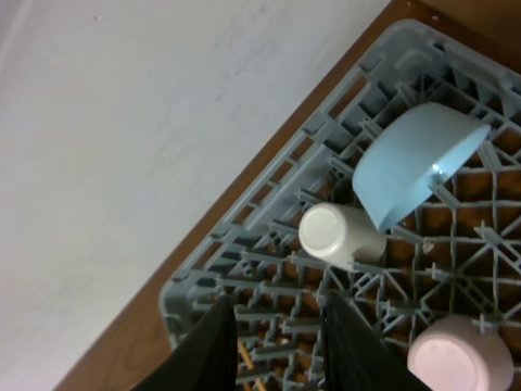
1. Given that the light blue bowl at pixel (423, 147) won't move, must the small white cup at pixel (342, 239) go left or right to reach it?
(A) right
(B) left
(A)
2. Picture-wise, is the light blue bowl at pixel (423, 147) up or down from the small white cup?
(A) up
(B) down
(A)
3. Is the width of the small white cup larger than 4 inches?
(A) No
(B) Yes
(A)
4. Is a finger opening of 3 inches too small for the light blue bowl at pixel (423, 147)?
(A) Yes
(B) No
(B)
